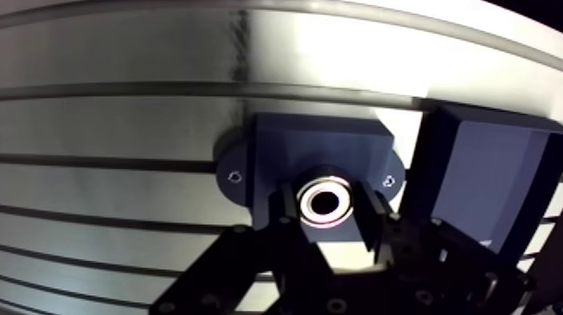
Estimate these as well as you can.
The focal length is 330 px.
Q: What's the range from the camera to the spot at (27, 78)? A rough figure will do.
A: Its depth is about 16 cm.
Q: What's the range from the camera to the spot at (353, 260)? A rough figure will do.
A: Its depth is about 25 cm.
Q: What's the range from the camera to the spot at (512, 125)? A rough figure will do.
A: Its depth is about 17 cm.
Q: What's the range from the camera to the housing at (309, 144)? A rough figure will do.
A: Its depth is about 17 cm.
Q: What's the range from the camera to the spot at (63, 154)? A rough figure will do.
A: Its depth is about 19 cm.
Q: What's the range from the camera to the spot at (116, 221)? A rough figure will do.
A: Its depth is about 22 cm.
